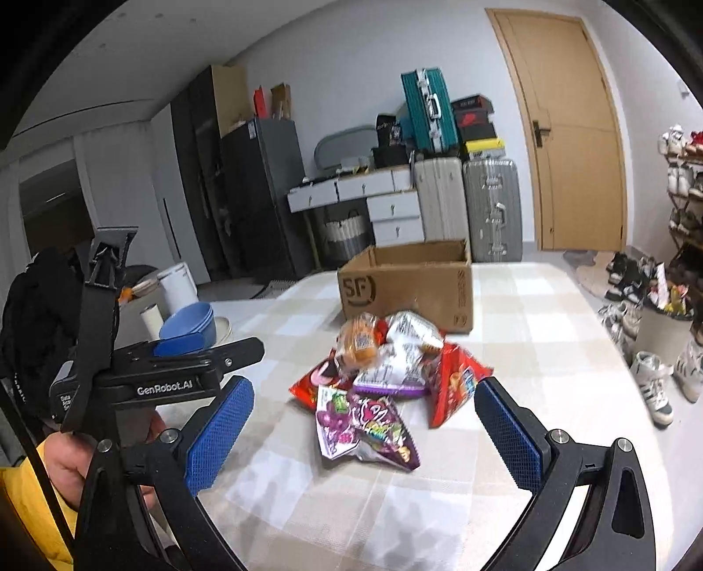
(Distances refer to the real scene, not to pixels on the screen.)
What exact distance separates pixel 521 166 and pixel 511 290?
228.0 centimetres

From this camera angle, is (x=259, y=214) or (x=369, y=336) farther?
(x=259, y=214)

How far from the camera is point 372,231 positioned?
7.382ft

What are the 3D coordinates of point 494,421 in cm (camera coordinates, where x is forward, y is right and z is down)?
(8.9, 5.2, 4.6)

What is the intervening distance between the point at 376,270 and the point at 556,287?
39.8cm

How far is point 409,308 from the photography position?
41.6cm

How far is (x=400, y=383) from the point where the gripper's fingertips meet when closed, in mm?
182

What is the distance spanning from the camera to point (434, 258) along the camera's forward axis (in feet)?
1.732

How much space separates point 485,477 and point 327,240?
7.334 ft

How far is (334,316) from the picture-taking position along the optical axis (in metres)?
0.565

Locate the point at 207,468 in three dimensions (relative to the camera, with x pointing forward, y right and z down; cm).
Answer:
(6.2, -4.8, 5.2)

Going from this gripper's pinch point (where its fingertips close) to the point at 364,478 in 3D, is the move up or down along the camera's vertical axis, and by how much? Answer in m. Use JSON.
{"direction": "down", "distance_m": 0.135}

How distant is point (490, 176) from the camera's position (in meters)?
1.580

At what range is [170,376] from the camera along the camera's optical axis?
0.430 ft

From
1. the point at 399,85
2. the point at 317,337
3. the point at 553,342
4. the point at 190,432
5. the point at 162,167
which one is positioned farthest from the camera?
the point at 162,167

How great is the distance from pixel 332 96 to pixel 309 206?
4.282 feet

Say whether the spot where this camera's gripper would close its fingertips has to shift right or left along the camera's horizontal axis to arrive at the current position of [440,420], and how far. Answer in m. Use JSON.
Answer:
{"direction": "right", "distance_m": 0.084}

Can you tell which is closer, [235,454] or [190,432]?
[190,432]

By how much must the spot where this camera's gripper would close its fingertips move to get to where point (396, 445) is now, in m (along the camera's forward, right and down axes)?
(0.103, 0.031, 0.099)

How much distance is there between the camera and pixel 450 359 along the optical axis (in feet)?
0.875

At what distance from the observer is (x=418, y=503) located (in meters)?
0.190

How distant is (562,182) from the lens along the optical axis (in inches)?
74.08

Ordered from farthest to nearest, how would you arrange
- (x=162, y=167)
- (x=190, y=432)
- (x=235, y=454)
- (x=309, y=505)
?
(x=162, y=167)
(x=235, y=454)
(x=309, y=505)
(x=190, y=432)

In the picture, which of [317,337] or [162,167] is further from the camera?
[162,167]

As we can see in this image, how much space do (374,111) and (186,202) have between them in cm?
250.7

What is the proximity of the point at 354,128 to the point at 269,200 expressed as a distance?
1066 mm

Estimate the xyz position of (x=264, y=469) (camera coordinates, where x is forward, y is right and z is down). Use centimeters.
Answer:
(24.9, -11.1, 18.7)
